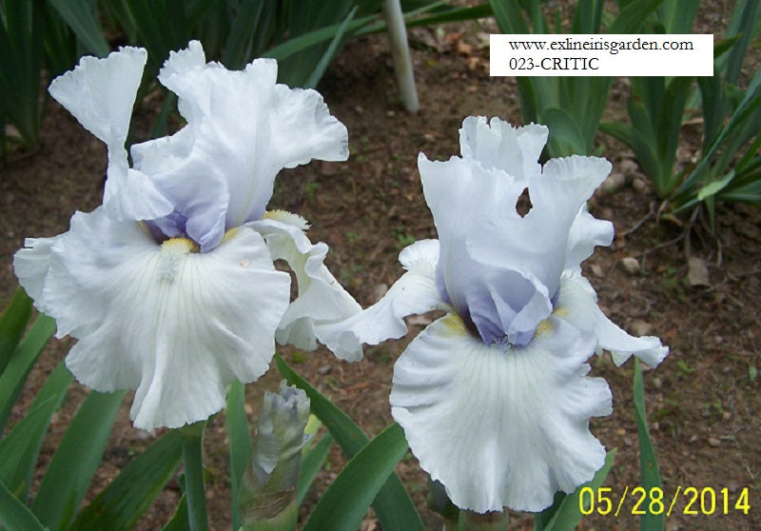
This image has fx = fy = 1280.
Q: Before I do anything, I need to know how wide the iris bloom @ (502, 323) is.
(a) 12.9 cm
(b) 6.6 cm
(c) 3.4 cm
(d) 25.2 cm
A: a
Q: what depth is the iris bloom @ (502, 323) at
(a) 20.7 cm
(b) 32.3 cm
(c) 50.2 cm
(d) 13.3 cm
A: c
